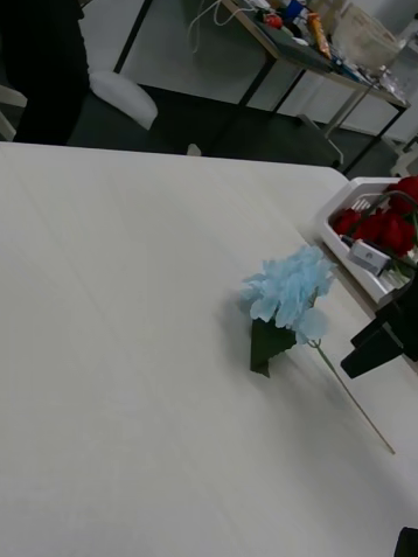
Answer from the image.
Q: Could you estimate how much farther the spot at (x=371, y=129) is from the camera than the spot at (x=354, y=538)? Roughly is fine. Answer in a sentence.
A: Taking the spot at (x=354, y=538) as the reference, the spot at (x=371, y=129) is farther away by 4.06 metres.
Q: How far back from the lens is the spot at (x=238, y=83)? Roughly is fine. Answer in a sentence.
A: In camera coordinates, the spot at (x=238, y=83) has a depth of 3.09 metres.
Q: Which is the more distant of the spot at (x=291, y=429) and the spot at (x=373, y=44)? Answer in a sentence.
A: Out of the spot at (x=291, y=429) and the spot at (x=373, y=44), the one further from the camera is the spot at (x=373, y=44).
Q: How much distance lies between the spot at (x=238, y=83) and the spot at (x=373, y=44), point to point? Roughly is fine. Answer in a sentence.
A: The actual distance between the spot at (x=238, y=83) and the spot at (x=373, y=44) is close to 0.82 metres.
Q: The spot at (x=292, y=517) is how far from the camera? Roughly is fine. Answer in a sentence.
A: Looking through the camera, the spot at (x=292, y=517) is about 0.41 metres away.
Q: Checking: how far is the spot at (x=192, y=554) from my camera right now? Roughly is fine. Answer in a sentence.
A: The distance between the lens and the spot at (x=192, y=554) is 0.33 metres.
